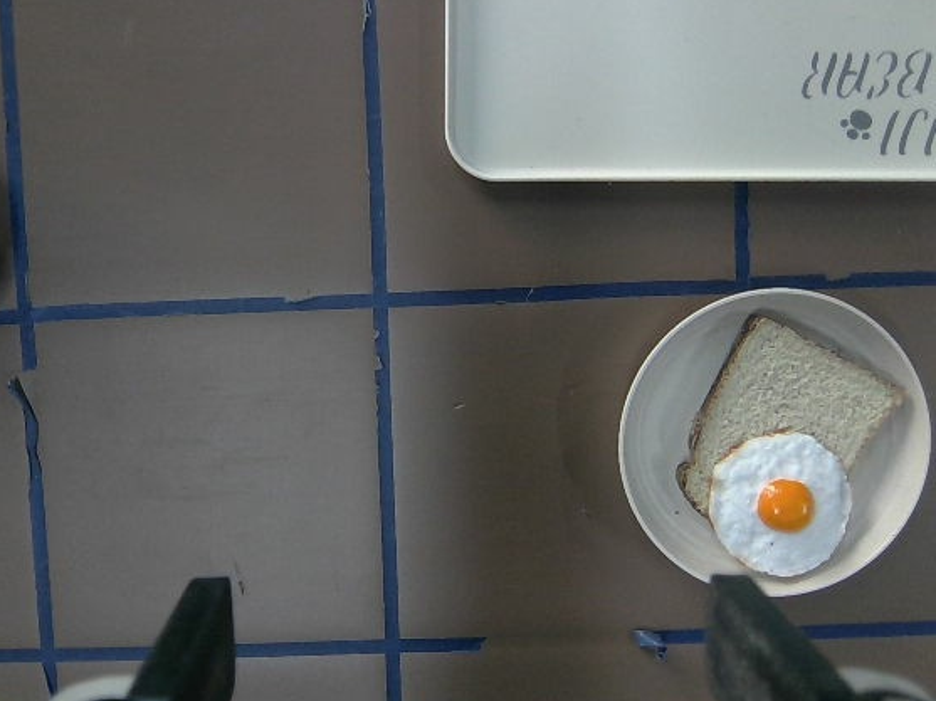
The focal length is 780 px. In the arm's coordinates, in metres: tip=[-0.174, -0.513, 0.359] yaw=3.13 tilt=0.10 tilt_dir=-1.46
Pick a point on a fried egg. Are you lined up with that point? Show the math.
Fried egg: pixel (780, 490)
Where the gripper would land: (432, 394)
Error right in the picture ≈ 0.216 m
Error up in the picture ≈ -0.060 m
Picture right, in the arm's axes = (cos(yaw), sin(yaw)) = (cos(3.13), sin(3.13)) = (-1.000, 0.012)
Picture up, in the arm's axes = (-sin(yaw), cos(yaw)) = (-0.012, -1.000)
Move = error right × picture right + error up × picture up = 0.216 × (-1.000, 0.012) + (-0.060) × (-0.012, -1.000) = (-0.215, 0.063) m
Goal = tip + move = (-0.174, -0.513) + (-0.215, 0.063) = (-0.389, -0.450) m
Distance to move = √((-0.215)² + 0.063²) = 0.224 m
Lined up (within 0.02 m)? 0.224 ≥ 0.02, so no
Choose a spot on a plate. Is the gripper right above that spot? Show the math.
Plate: pixel (673, 382)
Where the gripper would land: (432, 394)
Error right in the picture ≈ 0.157 m
Error up in the picture ≈ 0.006 m
Picture right, in the arm's axes = (cos(yaw), sin(yaw)) = (cos(3.13), sin(3.13)) = (-1.000, 0.012)
Picture up, in the arm's axes = (-sin(yaw), cos(yaw)) = (-0.012, -1.000)
Move = error right × picture right + error up × picture up = 0.157 × (-1.000, 0.012) + 0.006 × (-0.012, -1.000) = (-0.157, -0.004) m
Goal = tip + move = (-0.174, -0.513) + (-0.157, -0.004) = (-0.331, -0.517) m
Distance to move = √((-0.157)² + (-0.004)²) = 0.157 m
Lined up (within 0.02 m)? 0.157 ≥ 0.02, so no
